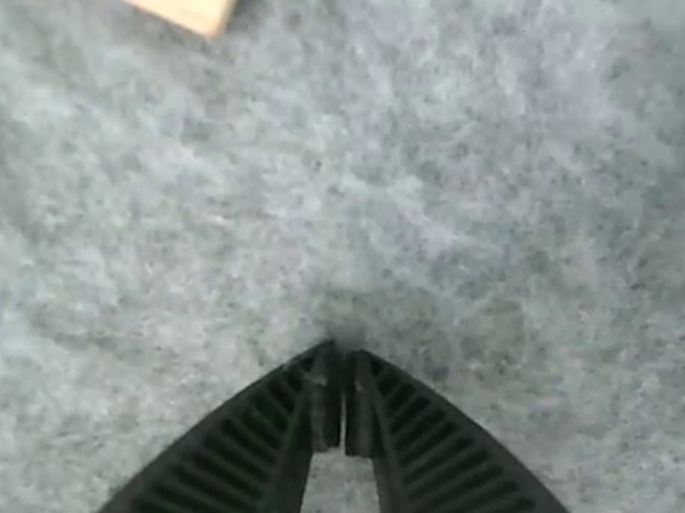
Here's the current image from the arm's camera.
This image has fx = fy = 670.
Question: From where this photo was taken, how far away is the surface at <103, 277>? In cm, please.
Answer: 11.5 centimetres

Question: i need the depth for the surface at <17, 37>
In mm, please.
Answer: 104 millimetres

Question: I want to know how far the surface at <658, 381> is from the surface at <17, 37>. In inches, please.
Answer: 4.8 inches

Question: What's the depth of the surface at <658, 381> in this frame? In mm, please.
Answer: 120 millimetres

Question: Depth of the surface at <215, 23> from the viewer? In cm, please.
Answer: 9.5 centimetres

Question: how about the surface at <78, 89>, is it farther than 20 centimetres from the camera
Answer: nope

